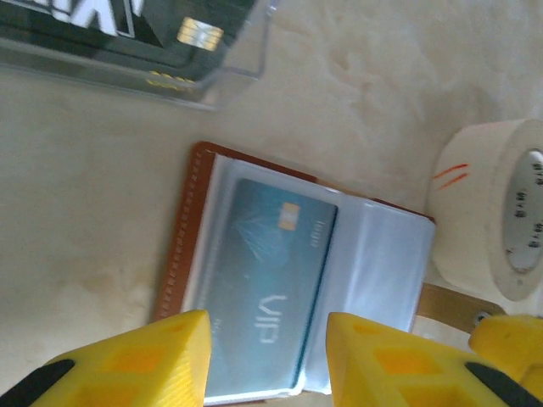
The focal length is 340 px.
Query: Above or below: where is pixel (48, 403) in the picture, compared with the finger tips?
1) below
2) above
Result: 1) below
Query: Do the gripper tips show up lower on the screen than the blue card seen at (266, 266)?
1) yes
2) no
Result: 1) yes
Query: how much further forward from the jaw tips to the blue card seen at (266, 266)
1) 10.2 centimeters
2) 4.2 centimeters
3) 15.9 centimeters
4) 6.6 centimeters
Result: 2) 4.2 centimeters
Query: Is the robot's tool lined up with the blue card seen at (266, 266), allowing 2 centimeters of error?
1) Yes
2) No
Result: 1) Yes
